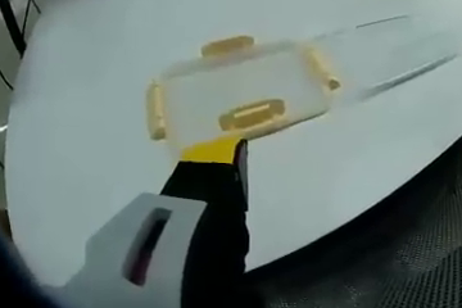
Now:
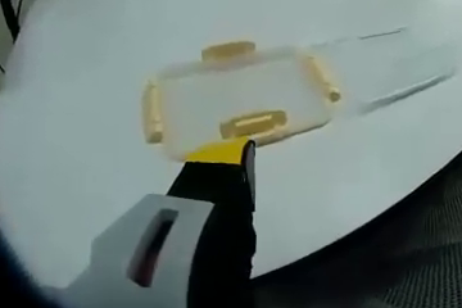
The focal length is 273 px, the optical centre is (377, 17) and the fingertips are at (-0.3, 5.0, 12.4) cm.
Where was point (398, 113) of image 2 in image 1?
[398, 98]
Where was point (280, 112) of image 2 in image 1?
[278, 101]
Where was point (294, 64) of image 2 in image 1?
[292, 56]
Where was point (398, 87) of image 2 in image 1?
[398, 72]
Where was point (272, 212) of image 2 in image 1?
[270, 203]
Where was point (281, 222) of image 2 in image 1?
[280, 213]
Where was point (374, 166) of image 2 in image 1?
[374, 151]
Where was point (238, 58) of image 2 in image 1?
[236, 53]
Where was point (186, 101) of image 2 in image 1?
[188, 97]
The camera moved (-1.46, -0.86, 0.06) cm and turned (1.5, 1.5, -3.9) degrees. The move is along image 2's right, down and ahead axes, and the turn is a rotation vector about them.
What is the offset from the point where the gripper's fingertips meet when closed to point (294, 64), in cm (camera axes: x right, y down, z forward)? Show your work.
Match in image 1: (292, 56)
Lens distortion: small
Without the rotation = (292, 56) rotated by (-1.5, -1.5, 3.9) degrees = (281, 57)
Disparity in x = 281 - 294 = -13 px
Pixels from centre = 281 - 377 = -96 px
Depth = (focal length · move right - pixels from centre · move ahead) / disparity = (273 · (-1.46) - (-96) · 0.06) / (-13) = (-398.58 - (-5.76)) / (-13) = -392.82 / (-13) = 30.2 cm
Right of the camera ≈ -9.6 cm
Down from the camera ≈ 5.5 cm
Offset = (right, down, depth) - fingertips = (-9.6, 5.5, 30.2) - (-0.3, 5.0, 12.4) = (-9.3, 0.5, 17.8) cm
Between the fingers? no
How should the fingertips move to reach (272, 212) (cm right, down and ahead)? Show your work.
Match in image 1: (270, 203)
Lens distortion: too large to triangulate
Estimated depth ≈ 16.0 cm
Right of the camera ≈ -8.2 cm
Down from the camera ≈ 15.2 cm
Offset = (right, down, depth) - fingertips = (-8.2, 15.2, 16.0) - (-0.3, 5.0, 12.4) = (-7.9, 10.2, 3.6) cm
Between the fingers? no
